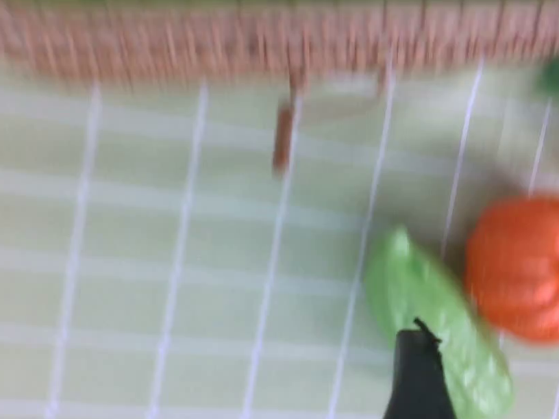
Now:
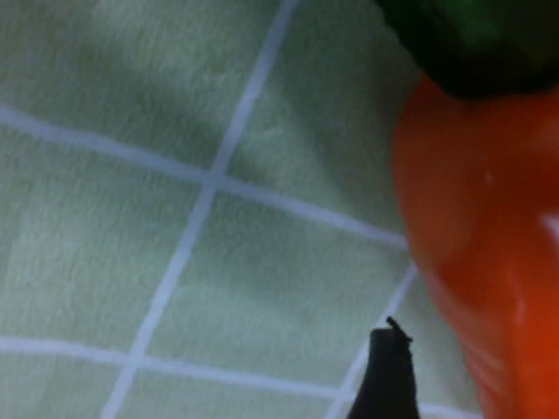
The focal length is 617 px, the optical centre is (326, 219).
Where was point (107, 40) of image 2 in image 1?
[485, 152]
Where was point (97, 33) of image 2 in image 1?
[483, 151]
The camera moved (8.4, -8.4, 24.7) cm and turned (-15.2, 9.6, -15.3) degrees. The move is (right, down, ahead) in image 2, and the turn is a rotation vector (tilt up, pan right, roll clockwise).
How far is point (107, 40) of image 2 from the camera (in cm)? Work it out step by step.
In image 1: (485, 152)
Lens distortion: small
Without the rotation = (485, 152) rotated by (15.2, -9.6, 15.3) degrees = (419, 17)
Parallax in x = 419 - 107 = 312 px
Pixels from centre = 419 - 326 = 93 px
Depth = (focal length * move right - pixels from centre * move ahead) / parallax = (617 * 8.4 - 93 * 24.7) / 312 = (5182.8 - 2297.1) / 312 = 2885.7 / 312 = 9.2 cm
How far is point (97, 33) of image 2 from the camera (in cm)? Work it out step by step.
In image 1: (483, 151)
Lens distortion: small
Without the rotation = (483, 151) rotated by (15.2, -9.6, 15.3) degrees = (418, 15)
Parallax in x = 418 - 97 = 321 px
Pixels from centre = 418 - 326 = 92 px
Depth = (focal length * move right - pixels from centre * move ahead) / parallax = (617 * 8.4 - 92 * 24.7) / 321 = (5182.8 - 2272.4) / 321 = 2910.4 / 321 = 9.1 cm
